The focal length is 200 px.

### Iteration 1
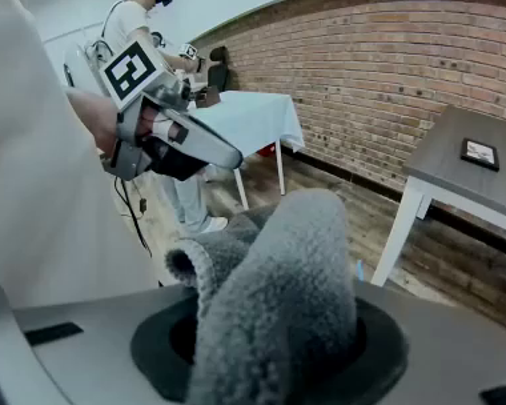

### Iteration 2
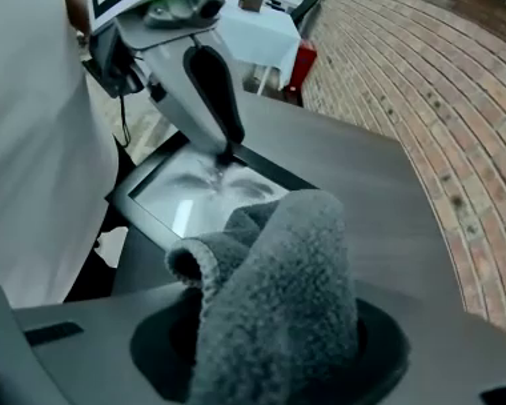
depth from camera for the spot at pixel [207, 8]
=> 0.12 m
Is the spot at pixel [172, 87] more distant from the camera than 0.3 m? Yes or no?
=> no
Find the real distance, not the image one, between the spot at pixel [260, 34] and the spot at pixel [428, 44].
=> 1.00 m
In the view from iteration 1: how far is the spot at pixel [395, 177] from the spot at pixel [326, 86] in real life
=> 0.87 m
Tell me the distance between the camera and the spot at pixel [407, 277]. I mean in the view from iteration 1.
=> 0.90 m
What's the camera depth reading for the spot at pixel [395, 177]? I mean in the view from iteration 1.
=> 1.23 m
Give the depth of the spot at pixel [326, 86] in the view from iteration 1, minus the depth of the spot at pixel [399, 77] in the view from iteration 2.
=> 0.62 m
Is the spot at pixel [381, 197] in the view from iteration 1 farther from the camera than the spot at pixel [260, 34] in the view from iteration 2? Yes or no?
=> yes
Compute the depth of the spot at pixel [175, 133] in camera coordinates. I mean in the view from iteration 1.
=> 0.21 m
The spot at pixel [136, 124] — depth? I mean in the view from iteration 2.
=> 1.34 m
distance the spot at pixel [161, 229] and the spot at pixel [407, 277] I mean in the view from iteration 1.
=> 1.74 m
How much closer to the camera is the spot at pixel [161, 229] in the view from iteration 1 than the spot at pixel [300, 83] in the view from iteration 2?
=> 0.31 m
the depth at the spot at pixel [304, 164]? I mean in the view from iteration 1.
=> 1.94 m
